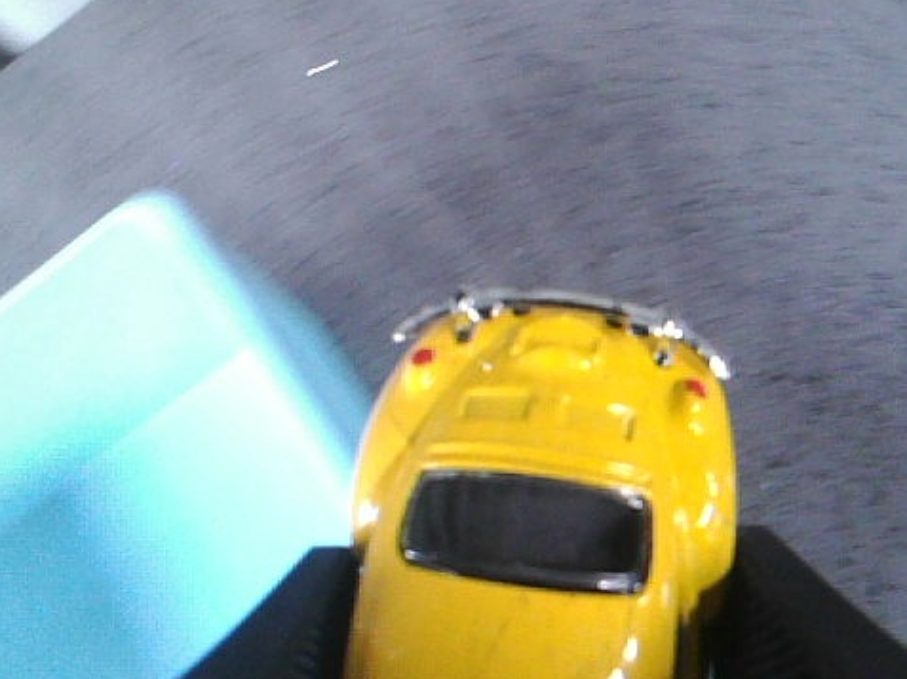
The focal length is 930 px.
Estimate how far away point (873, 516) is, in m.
0.326
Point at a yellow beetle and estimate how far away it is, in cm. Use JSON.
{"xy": [546, 485], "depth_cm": 9.7}
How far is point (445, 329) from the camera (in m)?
0.114
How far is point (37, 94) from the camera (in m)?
0.446
